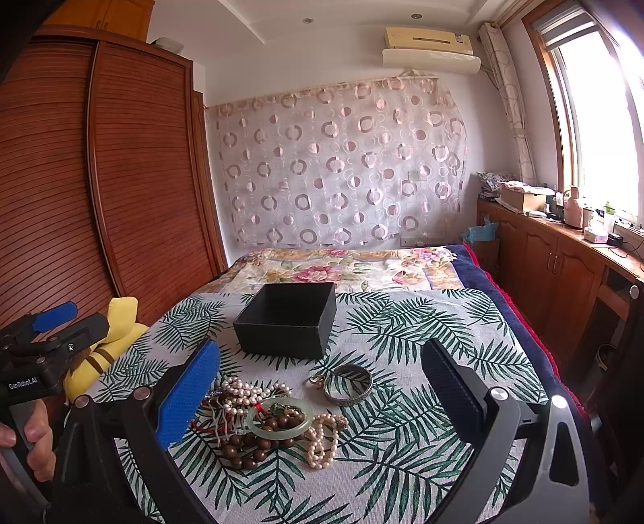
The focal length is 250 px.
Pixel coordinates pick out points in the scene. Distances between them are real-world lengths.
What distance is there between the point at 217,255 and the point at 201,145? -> 3.8 feet
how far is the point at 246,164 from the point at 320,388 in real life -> 7.5 feet
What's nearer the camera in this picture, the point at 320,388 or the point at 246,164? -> The point at 320,388
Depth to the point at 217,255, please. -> 5.0 feet
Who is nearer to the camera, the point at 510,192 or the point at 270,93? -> The point at 510,192
